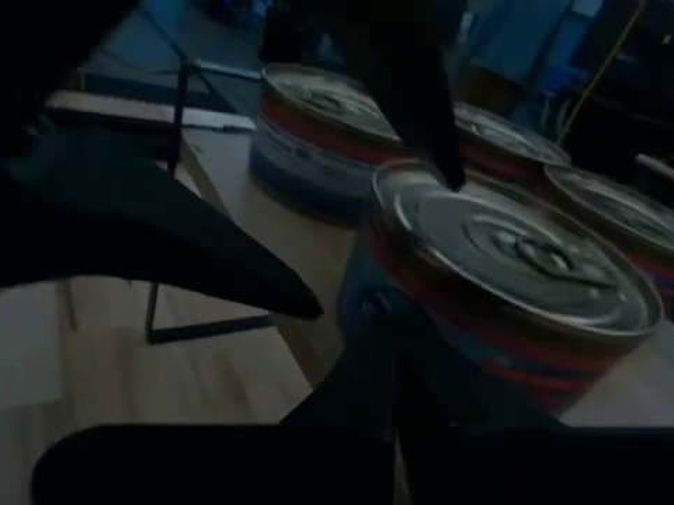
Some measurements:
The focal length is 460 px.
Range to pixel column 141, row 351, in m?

The depth is 0.29 m.

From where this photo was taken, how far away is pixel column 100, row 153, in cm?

Approximately 10 cm.

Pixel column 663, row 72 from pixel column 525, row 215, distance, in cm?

Roughly 248 cm in a straight line.

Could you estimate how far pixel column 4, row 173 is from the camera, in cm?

8 cm, roughly.

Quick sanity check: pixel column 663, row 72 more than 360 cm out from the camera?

no

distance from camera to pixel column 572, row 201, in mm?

About 202 mm.

